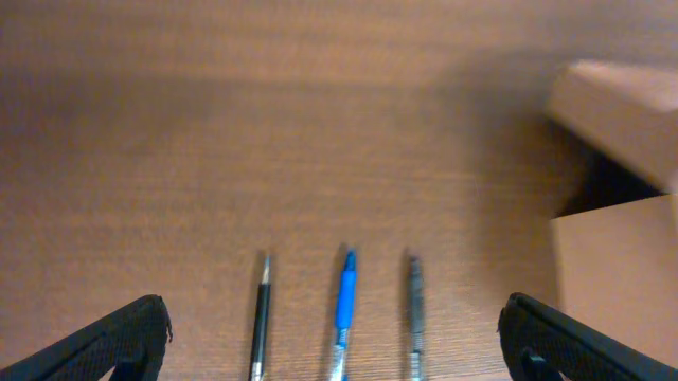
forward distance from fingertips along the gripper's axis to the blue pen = 13 cm
